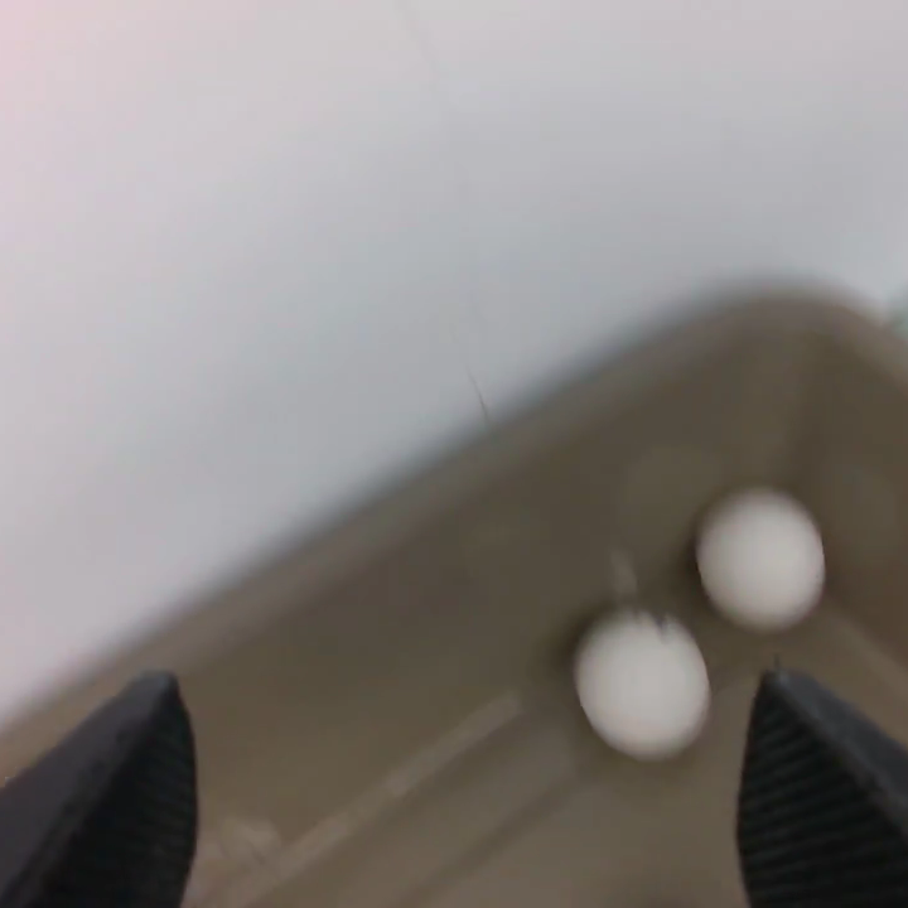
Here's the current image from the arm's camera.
The ball @ (637, 666) width? Round it. Write numbers in words.
Answer: Four centimetres
Tell me the distance between the camera and the ball @ (637, 666). Round it. Write numbers in words.
Answer: Thirty-three centimetres
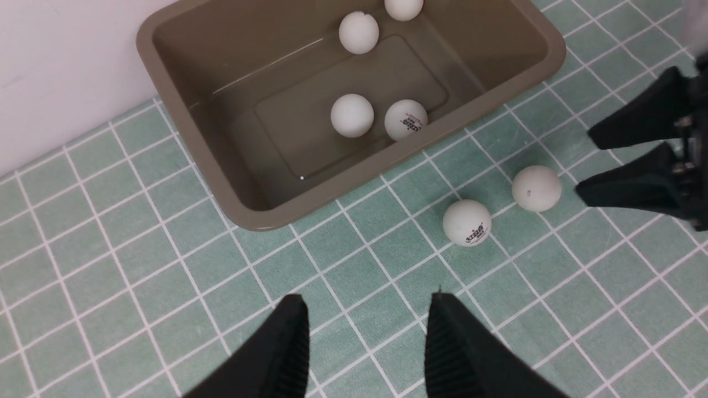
Tell me the distance between the camera and the ball @ (468, 217). Round it. Write numbers in words.
Answer: Forty-one centimetres
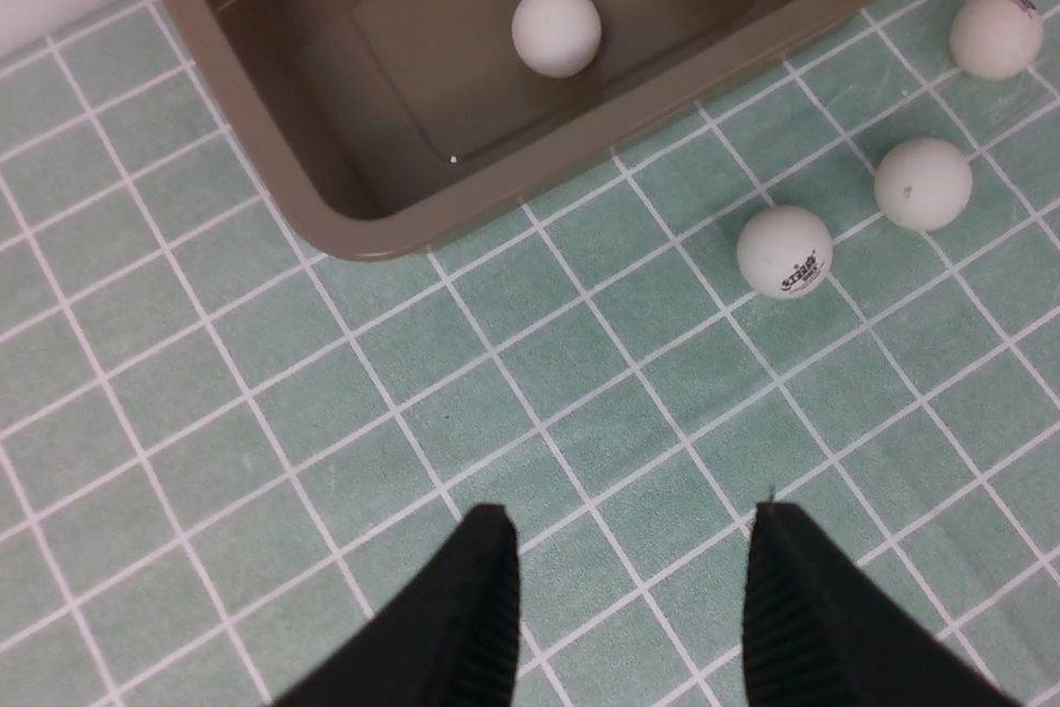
Tell me the distance between the camera and the ball @ (786, 237). Round it. Write numbers in words.
Answer: Forty centimetres
